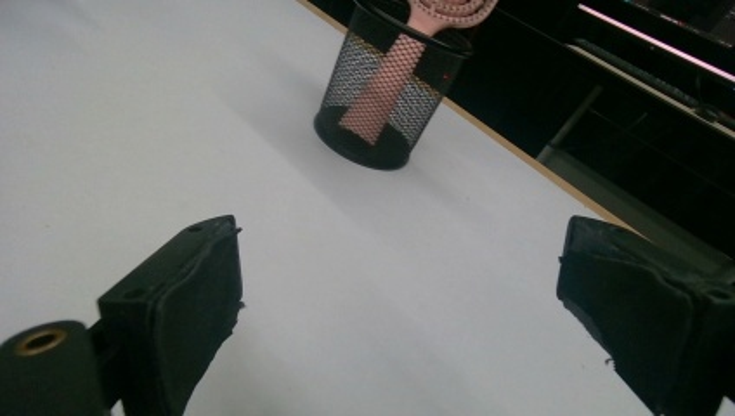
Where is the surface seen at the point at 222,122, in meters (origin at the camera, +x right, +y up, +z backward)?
(-0.097, 0.058, -0.253)

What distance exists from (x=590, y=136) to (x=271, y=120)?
61.42 inches

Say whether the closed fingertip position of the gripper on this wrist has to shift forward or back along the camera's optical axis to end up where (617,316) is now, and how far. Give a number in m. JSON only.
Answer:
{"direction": "back", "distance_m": 0.038}

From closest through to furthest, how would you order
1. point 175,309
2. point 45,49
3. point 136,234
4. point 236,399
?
point 175,309 → point 236,399 → point 136,234 → point 45,49

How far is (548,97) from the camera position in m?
1.49

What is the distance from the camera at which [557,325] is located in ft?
0.76

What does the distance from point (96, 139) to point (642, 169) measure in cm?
173.0

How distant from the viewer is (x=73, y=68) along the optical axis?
0.23 meters

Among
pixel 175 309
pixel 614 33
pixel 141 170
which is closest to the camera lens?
pixel 175 309

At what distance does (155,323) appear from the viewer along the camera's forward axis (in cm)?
5.8

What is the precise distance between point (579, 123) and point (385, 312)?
1580 mm

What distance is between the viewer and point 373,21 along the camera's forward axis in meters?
0.23

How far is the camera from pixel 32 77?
21.1cm

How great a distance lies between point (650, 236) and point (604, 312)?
1.69 metres

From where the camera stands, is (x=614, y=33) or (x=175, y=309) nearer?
(x=175, y=309)

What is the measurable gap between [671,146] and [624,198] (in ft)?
0.77

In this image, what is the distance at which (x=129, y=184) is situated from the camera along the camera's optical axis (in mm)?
182

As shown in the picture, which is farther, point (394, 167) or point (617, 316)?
point (394, 167)

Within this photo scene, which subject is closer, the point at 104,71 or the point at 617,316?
the point at 617,316

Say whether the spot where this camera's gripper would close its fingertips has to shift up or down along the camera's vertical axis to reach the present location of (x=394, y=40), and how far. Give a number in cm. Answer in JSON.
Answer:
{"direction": "up", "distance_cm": 10.8}

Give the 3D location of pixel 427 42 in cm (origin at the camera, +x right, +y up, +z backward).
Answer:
(3.6, 9.7, -22.1)

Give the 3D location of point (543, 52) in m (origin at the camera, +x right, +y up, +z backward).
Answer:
(0.483, 0.424, -1.025)

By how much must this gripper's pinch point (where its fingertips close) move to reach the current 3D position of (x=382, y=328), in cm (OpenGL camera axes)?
(-0.2, -5.1, -6.6)

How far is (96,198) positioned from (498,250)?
240mm

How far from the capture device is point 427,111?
26.7 cm

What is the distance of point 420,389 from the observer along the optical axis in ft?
0.53

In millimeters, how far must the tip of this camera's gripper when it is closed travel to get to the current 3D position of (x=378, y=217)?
129
